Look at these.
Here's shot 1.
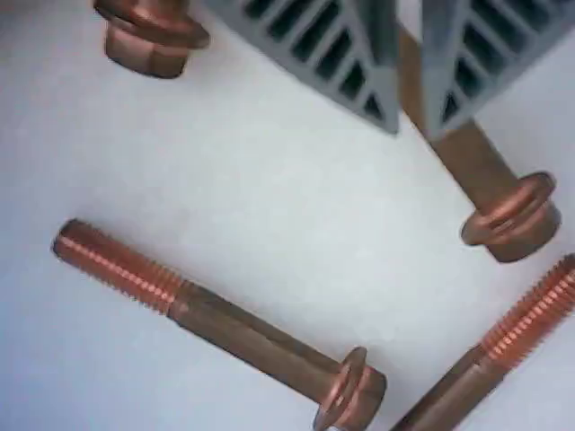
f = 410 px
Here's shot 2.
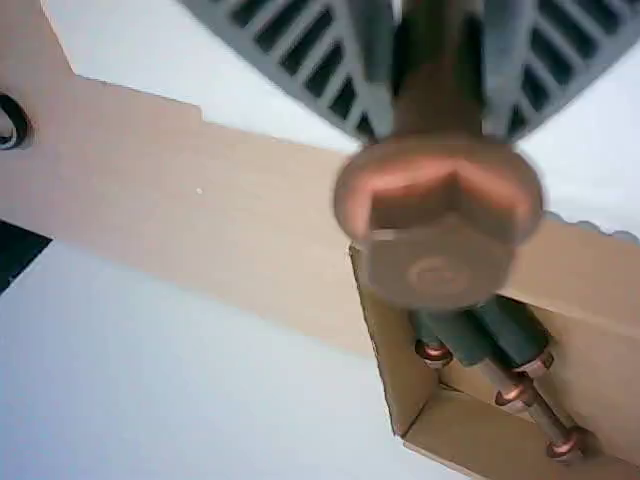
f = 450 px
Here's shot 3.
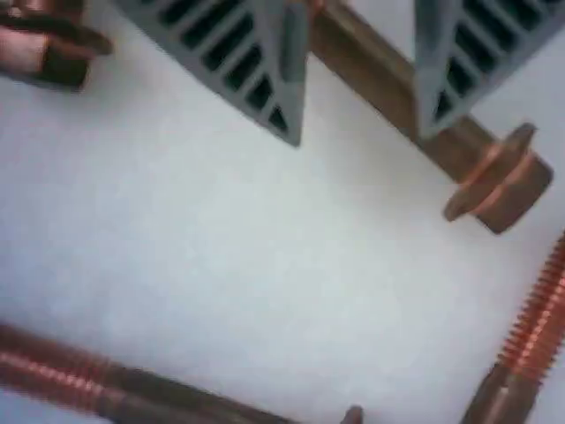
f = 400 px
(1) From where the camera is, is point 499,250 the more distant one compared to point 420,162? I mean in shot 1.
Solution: no
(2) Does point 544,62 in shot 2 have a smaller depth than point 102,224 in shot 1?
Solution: yes
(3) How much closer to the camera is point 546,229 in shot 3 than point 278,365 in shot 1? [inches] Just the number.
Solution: 1.1
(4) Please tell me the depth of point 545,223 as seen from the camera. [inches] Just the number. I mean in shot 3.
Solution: 6.7
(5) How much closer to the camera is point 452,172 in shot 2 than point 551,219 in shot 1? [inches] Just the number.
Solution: 3.2
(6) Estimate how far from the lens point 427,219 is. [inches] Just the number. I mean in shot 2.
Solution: 2.9
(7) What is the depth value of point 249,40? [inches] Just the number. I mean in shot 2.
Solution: 3.0
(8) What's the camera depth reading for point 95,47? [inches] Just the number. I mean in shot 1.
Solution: 7.4
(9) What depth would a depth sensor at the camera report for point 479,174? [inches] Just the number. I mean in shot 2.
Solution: 3.0
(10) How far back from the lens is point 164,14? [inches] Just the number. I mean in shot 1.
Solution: 5.7
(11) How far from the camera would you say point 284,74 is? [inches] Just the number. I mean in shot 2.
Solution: 3.1
